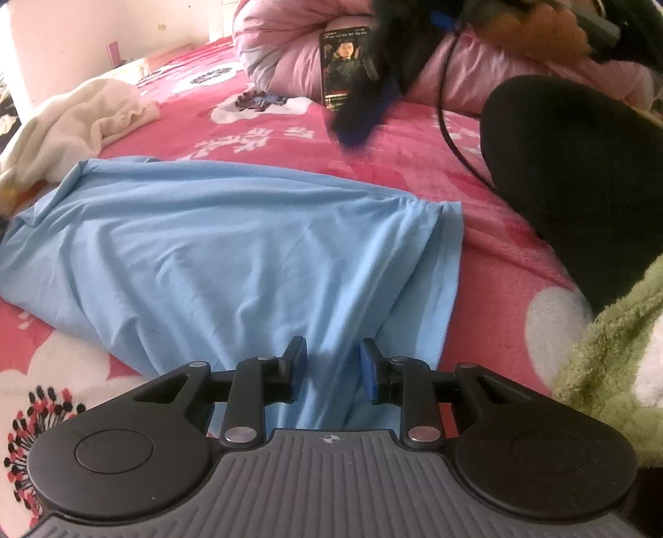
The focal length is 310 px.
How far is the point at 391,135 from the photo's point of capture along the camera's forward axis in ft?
1.07

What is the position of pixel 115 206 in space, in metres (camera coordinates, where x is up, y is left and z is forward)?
(0.063, 0.209, 0.234)

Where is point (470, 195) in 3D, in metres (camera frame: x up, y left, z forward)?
(0.069, -0.120, 0.254)

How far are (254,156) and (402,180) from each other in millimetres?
155

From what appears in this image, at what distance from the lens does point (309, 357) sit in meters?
0.15

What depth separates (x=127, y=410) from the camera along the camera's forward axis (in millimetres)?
58

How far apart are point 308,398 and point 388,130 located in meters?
0.31

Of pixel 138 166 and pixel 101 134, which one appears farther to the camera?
pixel 101 134

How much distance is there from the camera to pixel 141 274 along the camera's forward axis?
189 millimetres

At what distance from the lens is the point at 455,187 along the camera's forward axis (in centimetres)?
26.3

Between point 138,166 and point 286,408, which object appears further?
point 138,166

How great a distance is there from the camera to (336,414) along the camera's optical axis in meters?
0.14

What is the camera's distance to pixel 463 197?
0.25m

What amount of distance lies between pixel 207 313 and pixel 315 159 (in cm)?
19.1

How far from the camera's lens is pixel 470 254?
208 mm

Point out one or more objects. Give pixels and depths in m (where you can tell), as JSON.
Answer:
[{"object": "cream cloth", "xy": [75, 120]}, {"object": "light blue garment", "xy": [249, 248], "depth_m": 0.204}, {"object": "pink quilt", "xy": [290, 54], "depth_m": 0.373}, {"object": "red flowered blanket", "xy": [497, 311], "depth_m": 0.178}, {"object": "cable", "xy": [447, 138]}, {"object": "picture card", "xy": [346, 66], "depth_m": 0.349}]

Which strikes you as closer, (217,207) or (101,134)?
(217,207)

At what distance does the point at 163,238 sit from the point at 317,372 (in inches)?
6.20
